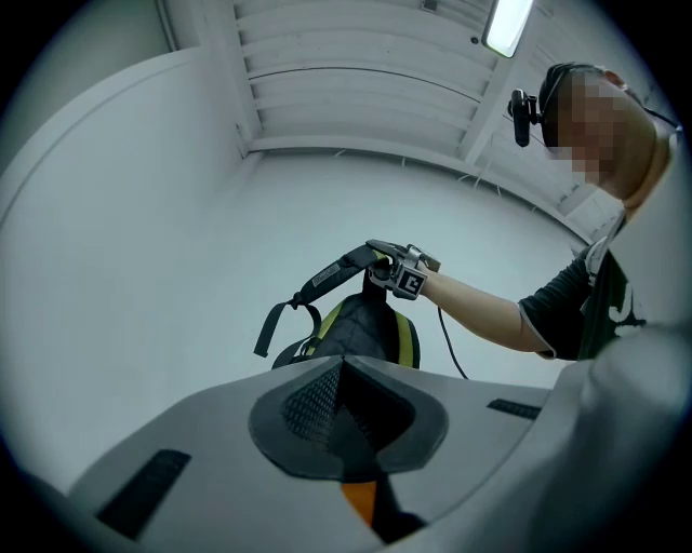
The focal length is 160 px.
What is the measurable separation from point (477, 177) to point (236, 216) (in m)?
2.084

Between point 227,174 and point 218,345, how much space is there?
118.3 cm

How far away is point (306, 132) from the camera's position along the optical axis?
1.071m

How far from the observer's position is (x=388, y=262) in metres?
0.403

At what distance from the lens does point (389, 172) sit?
114.1 cm

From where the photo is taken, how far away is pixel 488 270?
2.808ft

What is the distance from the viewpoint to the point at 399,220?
95.4 centimetres

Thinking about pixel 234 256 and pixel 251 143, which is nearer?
pixel 234 256

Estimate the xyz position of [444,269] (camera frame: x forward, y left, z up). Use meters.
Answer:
(0.842, -0.570, 0.042)

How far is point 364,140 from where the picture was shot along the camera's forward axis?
3.408 ft

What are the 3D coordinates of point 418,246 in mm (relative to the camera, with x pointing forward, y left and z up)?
(890, -431, 175)

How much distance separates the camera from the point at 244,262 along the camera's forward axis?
0.806m

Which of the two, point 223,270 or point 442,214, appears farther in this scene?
point 442,214

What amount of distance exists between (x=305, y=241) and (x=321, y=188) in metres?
0.454

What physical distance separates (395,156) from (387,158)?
0.071 meters

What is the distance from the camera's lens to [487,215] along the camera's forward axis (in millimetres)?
1047
